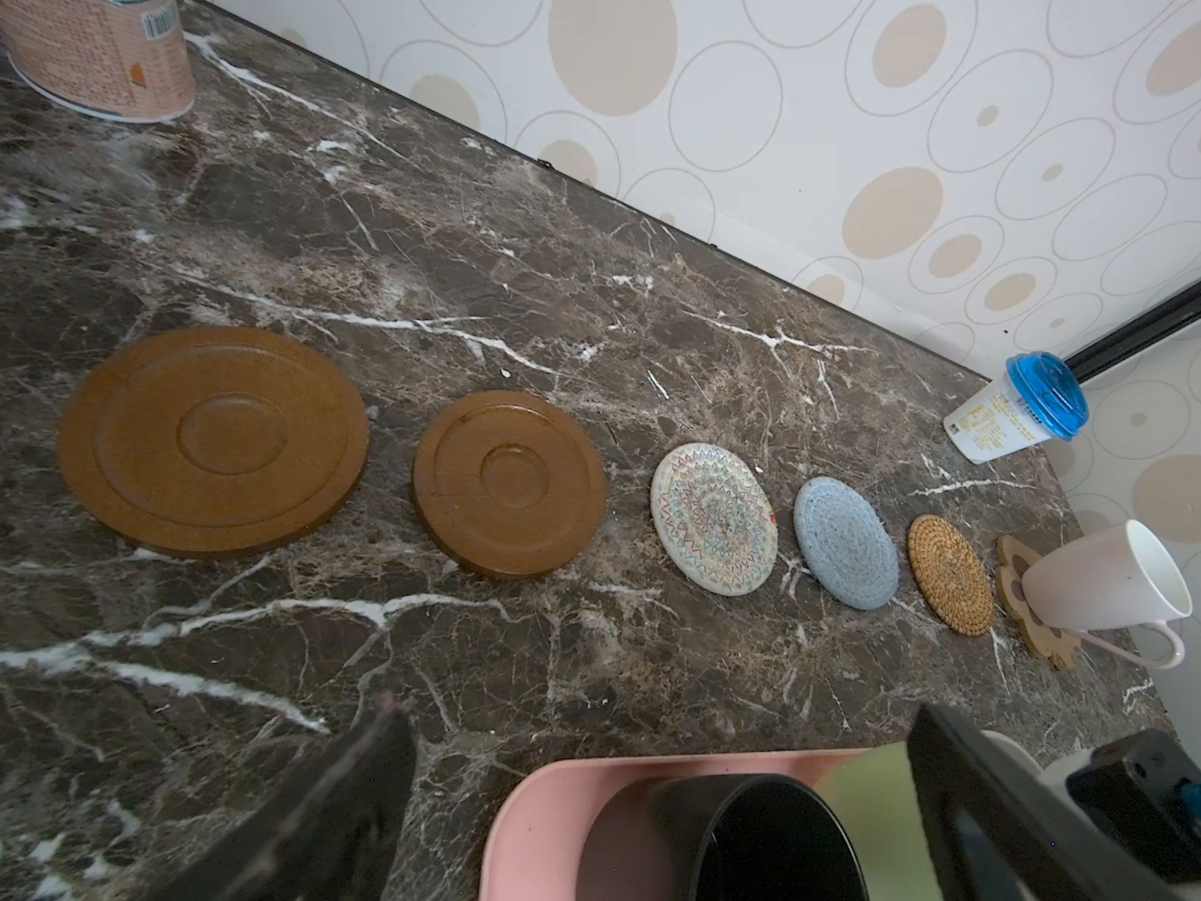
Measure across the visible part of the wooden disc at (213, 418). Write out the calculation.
Actual span ≈ 10.8 cm
Edge pixels: (213, 326), (213, 555)
Span in the image = 555 − 326 = 229 px
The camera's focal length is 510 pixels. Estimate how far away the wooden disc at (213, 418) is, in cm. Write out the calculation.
Distance from the camera = focal length × actual span ÷ span in the image = 510 × 10.8 ÷ 229 = 24.1 cm
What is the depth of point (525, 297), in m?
0.369
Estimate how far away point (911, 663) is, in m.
0.396
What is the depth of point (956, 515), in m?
0.527
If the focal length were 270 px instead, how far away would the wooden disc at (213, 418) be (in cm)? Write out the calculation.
Distance from the camera = focal length × actual span ÷ span in the image = 270 × 10.8 ÷ 229 = 12.7 cm
